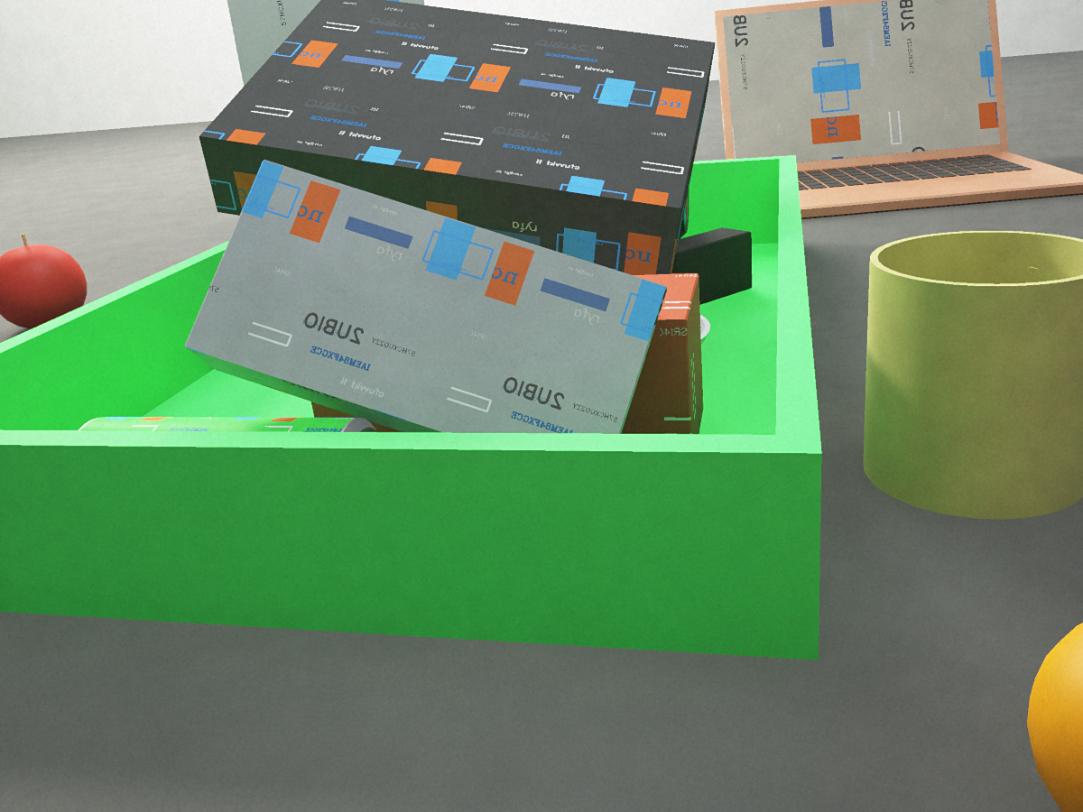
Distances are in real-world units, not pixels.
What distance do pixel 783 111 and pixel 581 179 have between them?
65.2 centimetres

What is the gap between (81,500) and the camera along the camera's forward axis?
36.5 centimetres

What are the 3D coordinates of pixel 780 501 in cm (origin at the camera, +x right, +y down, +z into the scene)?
(7.4, 2.9, 30.2)

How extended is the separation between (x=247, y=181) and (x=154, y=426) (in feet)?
0.78

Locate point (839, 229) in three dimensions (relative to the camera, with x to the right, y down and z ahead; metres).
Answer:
(0.272, -0.161, 0.888)

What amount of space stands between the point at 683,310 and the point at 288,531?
7.72 inches

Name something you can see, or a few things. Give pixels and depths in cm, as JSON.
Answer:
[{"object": "mug", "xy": [976, 373], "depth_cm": 37.3}]

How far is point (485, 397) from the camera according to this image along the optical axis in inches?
15.16

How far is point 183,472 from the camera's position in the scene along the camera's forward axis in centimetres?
34.9

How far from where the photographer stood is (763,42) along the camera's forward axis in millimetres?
1133

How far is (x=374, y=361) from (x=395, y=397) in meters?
0.02

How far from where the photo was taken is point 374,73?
0.65 m

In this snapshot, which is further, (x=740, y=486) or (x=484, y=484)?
(x=484, y=484)

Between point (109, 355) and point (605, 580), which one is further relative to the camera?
point (109, 355)

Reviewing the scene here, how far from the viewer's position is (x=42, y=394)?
509 millimetres

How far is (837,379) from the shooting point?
54.9 centimetres

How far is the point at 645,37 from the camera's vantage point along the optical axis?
70.2 cm

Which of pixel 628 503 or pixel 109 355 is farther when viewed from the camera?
pixel 109 355
